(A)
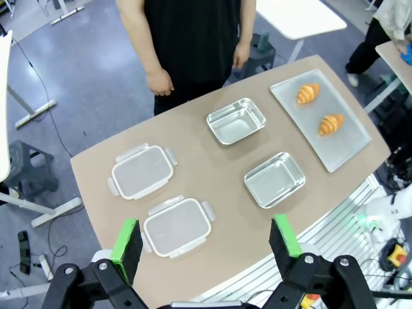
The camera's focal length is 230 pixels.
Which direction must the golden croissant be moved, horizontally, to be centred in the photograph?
Left.

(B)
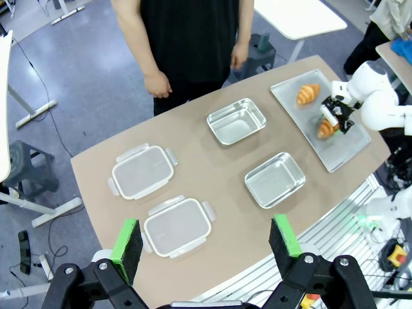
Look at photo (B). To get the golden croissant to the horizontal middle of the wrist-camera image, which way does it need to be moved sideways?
Left.

